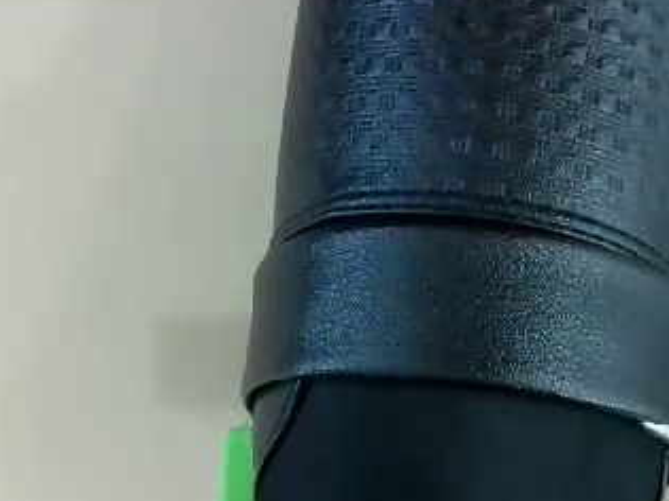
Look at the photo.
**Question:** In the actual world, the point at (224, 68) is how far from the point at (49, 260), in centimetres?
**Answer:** 7 cm

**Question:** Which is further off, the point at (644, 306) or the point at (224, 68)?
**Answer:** the point at (224, 68)

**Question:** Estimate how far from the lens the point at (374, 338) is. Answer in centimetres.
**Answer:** 10 cm

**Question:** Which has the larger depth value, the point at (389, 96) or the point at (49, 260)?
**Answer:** the point at (49, 260)

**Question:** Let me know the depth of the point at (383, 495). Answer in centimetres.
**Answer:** 9 cm

